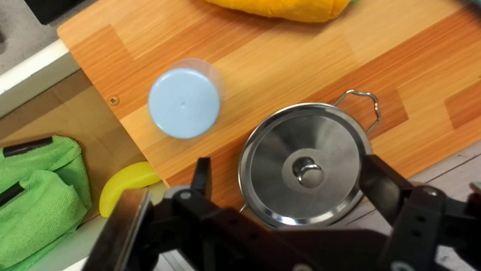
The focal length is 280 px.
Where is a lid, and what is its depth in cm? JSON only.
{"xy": [184, 102], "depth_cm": 15.4}
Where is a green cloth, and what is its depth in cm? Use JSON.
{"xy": [42, 215], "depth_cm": 29.2}
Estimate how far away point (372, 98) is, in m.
0.219
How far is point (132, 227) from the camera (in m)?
0.090
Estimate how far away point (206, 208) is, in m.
0.102
